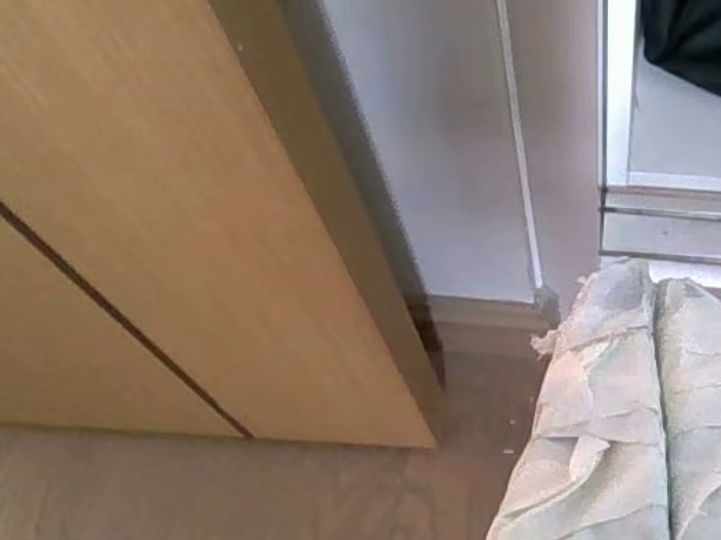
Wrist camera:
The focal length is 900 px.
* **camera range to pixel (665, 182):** 29 inches
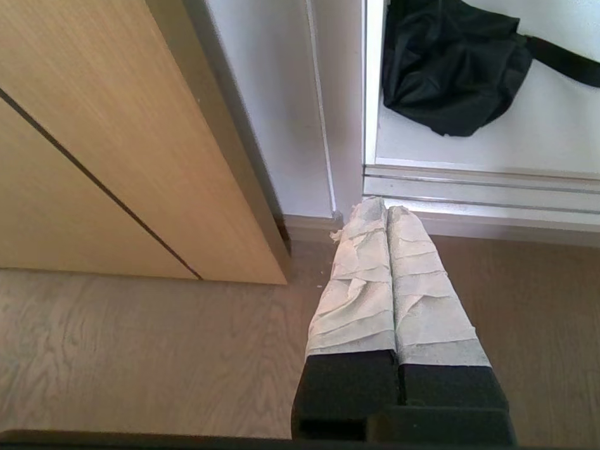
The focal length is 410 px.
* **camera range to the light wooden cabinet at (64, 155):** 17 inches
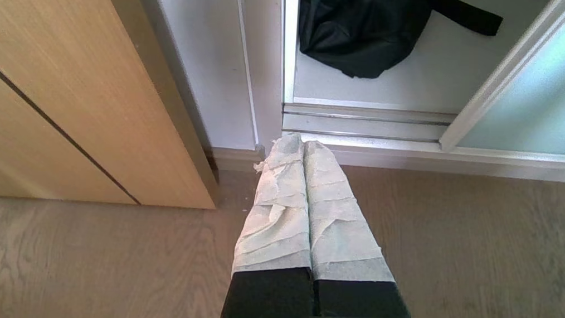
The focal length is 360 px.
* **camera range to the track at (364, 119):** 30 inches
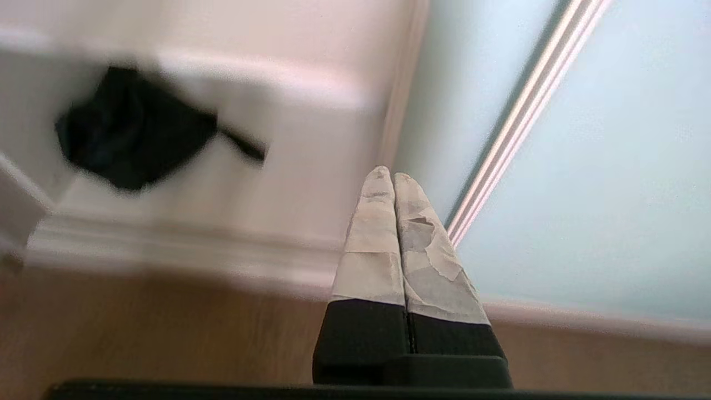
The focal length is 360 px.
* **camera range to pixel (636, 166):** 20 inches
